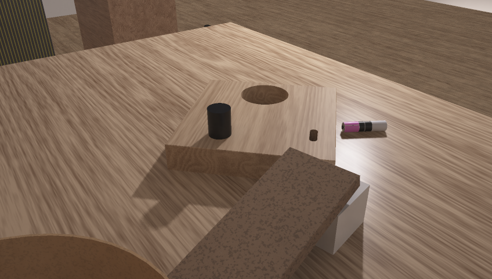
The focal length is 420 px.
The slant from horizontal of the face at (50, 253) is 89 degrees.
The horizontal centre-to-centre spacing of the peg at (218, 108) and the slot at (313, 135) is 8 centimetres.
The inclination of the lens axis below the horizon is 30 degrees.
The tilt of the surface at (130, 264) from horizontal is 89 degrees.
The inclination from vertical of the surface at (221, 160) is 0 degrees.
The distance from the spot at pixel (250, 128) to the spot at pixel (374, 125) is 13 centimetres.
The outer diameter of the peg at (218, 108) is 2 centimetres.
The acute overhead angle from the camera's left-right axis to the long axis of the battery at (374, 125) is 4 degrees.
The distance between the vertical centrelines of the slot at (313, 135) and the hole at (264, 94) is 10 centimetres.
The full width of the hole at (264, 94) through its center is 5 centimetres.
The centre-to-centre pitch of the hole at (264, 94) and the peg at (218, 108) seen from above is 10 centimetres.
